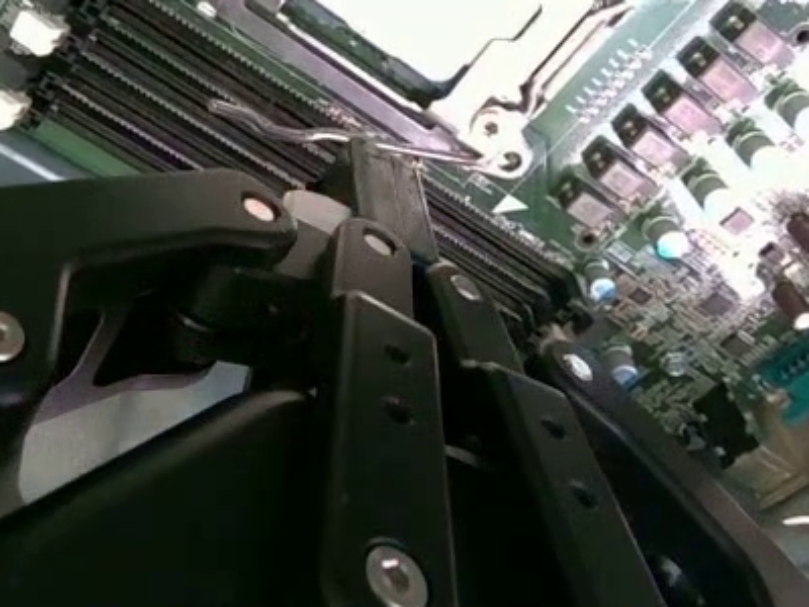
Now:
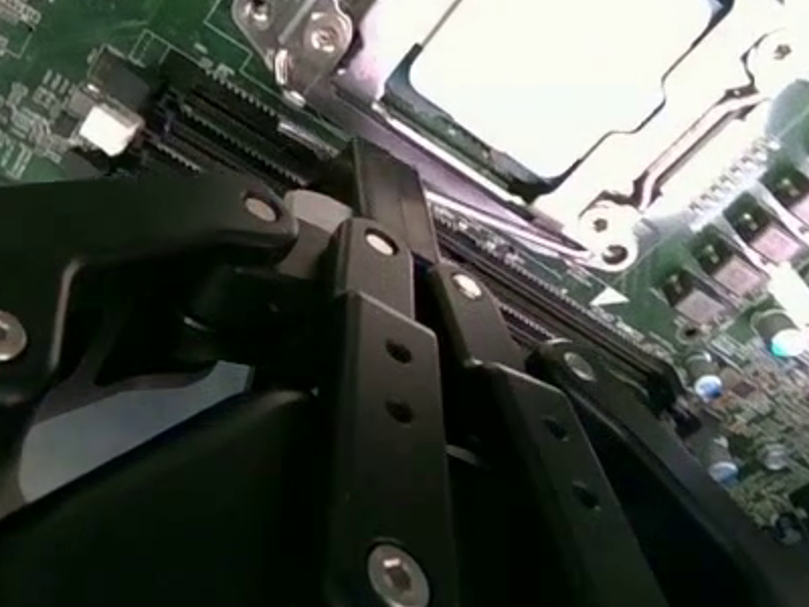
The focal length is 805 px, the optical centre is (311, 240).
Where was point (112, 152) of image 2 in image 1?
[40, 54]
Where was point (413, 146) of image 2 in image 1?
[317, 55]
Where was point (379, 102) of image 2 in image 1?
[282, 11]
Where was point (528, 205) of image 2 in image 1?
[425, 110]
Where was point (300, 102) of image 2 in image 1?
[212, 13]
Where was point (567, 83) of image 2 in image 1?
out of view
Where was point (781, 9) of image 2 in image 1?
out of view
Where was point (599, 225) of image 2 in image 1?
[490, 129]
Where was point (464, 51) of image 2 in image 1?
out of view
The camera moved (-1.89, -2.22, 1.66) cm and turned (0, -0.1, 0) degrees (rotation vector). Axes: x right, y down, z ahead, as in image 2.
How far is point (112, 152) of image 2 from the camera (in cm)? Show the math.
In image 1: (40, 54)
Lens distortion: small
Without the rotation = (40, 54) rotated by (0, 0.1, 0) degrees = (42, 54)
Shift in y = 54 - 152 = -98 px
Pixels from centre = 54 - 240 = -186 px
Depth = (focal length * move down - pixels from centre * move ahead) / shift = (805 * (-2.22) - (-186) * 1.66) / (-98) = (-1787.1 - (-308.76)) / (-98) = -1478.34 / (-98) = 15.1 cm
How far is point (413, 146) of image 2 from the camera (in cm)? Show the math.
In image 1: (317, 55)
Lens distortion: small
Without the rotation = (317, 55) rotated by (0, 0.1, 0) degrees = (318, 55)
Shift in x = 318 - 413 = -95 px
Pixels from centre = 318 - 311 = 7 px
Depth = (focal length * move right - pixels from centre * move ahead) / shift = (805 * (-1.89) - 7 * 1.66) / (-95) = (-1521.45 - 11.62) / (-95) = -1533.07 / (-95) = 16.1 cm
